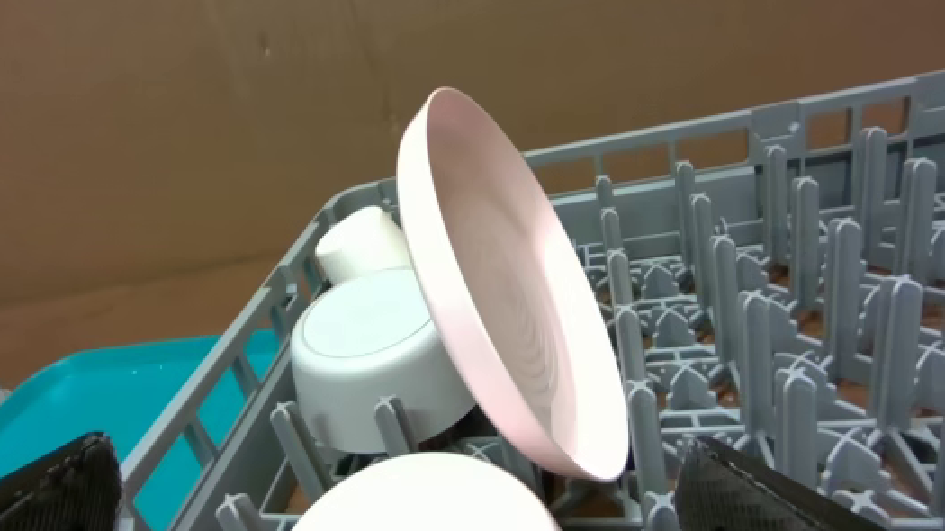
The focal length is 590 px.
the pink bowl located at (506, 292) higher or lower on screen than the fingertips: higher
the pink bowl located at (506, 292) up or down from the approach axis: down
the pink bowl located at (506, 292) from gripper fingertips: 20 cm
